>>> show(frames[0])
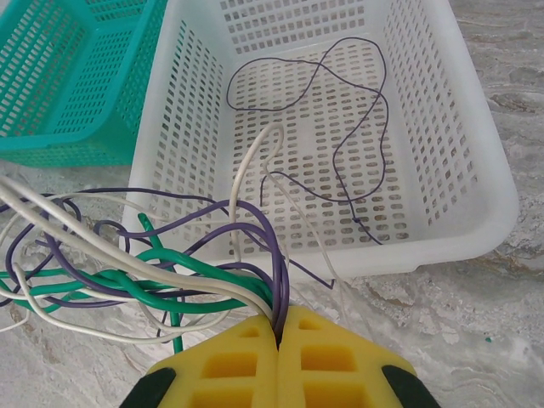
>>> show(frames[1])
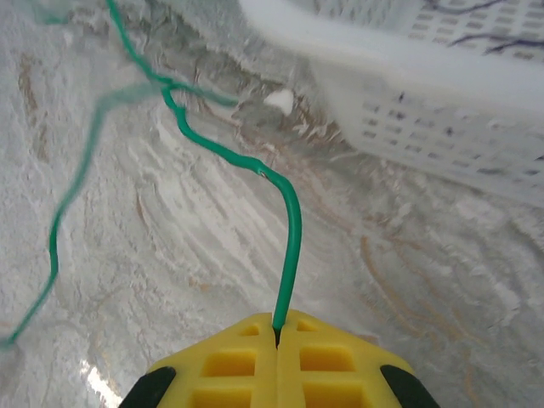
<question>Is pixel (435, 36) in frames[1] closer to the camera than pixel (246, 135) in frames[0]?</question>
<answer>yes</answer>
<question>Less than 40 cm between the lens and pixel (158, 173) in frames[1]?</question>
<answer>yes</answer>
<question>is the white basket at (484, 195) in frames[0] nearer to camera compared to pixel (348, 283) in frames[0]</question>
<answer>yes</answer>
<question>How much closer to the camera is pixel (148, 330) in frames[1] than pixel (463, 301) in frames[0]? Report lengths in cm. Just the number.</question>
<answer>9.7</answer>
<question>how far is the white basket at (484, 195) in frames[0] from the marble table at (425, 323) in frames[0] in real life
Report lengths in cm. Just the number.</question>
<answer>12.1</answer>
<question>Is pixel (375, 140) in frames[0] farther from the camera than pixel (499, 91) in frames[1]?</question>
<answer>yes</answer>
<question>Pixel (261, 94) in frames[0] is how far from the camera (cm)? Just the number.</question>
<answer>40.7</answer>
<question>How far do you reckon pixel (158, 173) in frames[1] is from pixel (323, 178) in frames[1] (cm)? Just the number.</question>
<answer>10.2</answer>
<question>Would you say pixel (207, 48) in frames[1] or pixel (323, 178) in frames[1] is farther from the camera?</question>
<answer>pixel (207, 48) in frames[1]</answer>
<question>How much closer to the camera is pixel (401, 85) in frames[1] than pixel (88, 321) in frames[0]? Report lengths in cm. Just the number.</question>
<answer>25.9</answer>
